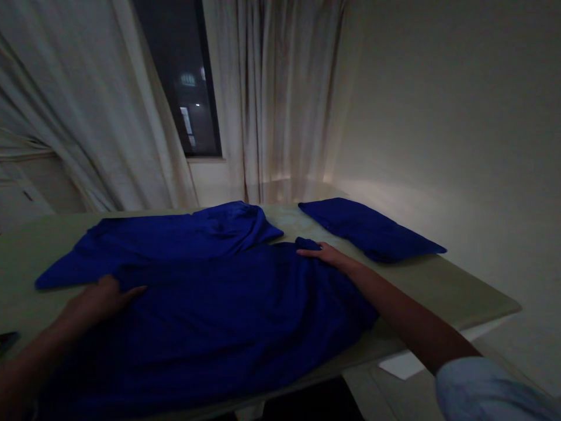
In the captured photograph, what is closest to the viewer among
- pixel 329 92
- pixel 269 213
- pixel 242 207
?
pixel 242 207

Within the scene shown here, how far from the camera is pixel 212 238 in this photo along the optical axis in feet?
1.94

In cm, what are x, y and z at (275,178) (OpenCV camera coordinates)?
(-4.9, -39.8, 167.9)

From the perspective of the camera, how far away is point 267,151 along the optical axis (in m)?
1.43

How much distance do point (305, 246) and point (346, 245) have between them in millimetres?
195

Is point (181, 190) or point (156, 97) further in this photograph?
point (181, 190)

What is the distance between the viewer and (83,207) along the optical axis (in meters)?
1.33

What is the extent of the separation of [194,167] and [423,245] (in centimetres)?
163.2

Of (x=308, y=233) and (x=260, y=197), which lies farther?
(x=260, y=197)

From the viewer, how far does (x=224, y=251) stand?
1.783 feet

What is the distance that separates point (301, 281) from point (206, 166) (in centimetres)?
144.2

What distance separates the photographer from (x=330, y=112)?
1.36 meters

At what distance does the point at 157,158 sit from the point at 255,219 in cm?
109.2

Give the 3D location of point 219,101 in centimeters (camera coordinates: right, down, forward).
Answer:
(-40.0, -94.5, 117.2)

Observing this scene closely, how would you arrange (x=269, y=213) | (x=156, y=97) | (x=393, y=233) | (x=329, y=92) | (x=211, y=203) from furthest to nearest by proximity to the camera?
(x=211, y=203)
(x=329, y=92)
(x=156, y=97)
(x=269, y=213)
(x=393, y=233)

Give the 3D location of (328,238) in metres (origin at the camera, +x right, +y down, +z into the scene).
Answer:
(0.178, 0.135, 0.668)

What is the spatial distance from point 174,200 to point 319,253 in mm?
1460

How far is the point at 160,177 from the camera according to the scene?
53.93 inches

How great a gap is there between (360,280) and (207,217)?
0.58m

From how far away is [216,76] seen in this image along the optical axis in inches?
42.40

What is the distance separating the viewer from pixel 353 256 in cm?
58.3

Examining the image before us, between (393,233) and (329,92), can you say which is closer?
(393,233)

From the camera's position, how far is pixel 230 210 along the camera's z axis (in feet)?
2.55
